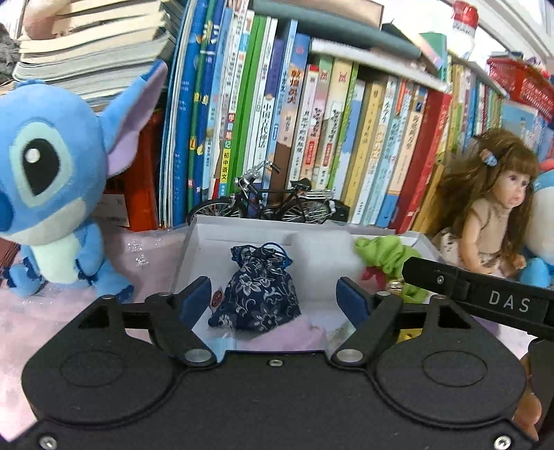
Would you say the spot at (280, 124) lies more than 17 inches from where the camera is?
no
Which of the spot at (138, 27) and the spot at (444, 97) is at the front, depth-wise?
spot at (138, 27)
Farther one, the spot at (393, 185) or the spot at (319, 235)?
spot at (393, 185)
